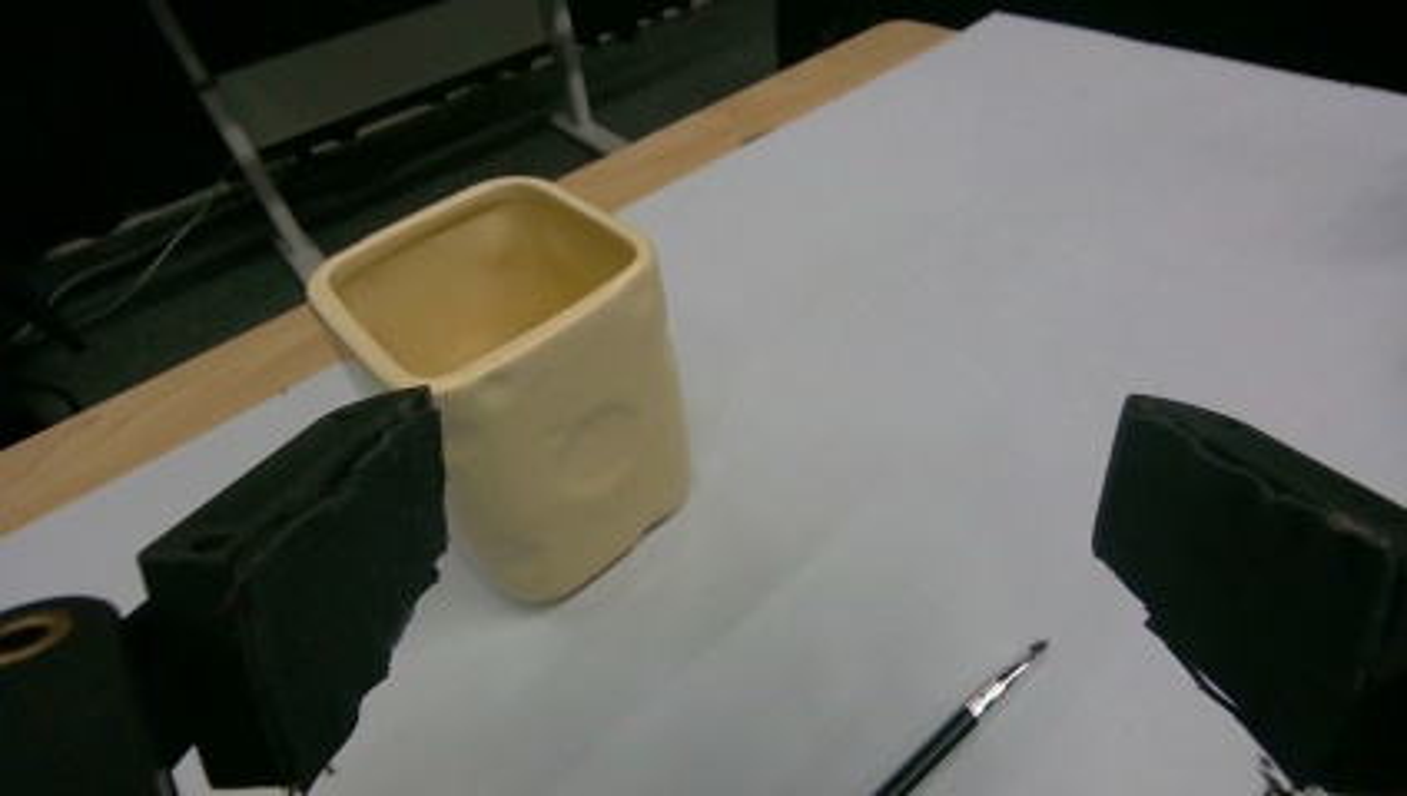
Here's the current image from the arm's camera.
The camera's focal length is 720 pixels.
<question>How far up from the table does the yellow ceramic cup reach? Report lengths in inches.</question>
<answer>4.4</answer>
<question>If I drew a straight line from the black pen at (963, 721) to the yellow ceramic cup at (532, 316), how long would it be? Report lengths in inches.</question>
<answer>7.8</answer>
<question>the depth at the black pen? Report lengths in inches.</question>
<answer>8.3</answer>
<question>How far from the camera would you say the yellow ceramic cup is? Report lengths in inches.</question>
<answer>10.6</answer>
